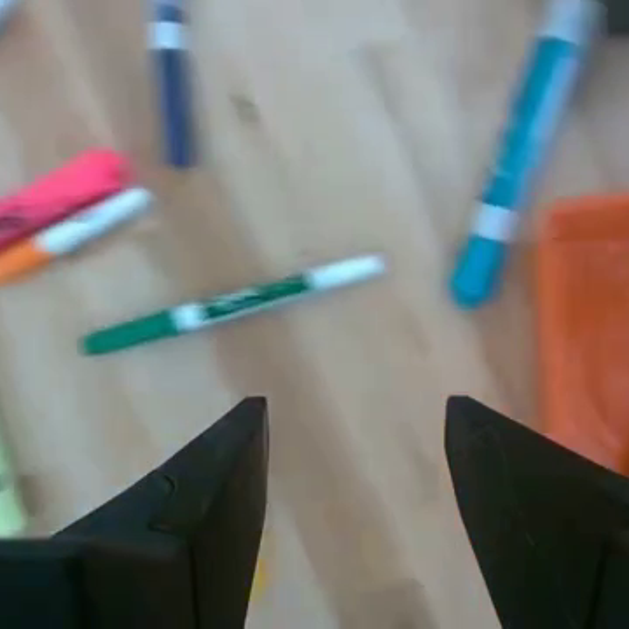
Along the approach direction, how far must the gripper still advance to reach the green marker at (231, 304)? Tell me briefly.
Approximately 13.5 centimeters.
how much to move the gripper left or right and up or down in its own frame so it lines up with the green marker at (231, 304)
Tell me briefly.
Shift 4.1 centimeters to the left and 2.5 centimeters down.
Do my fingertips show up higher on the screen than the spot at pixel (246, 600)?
Yes.
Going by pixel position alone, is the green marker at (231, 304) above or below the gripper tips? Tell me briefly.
In the 2D image, the green marker at (231, 304) is above the gripper tips.
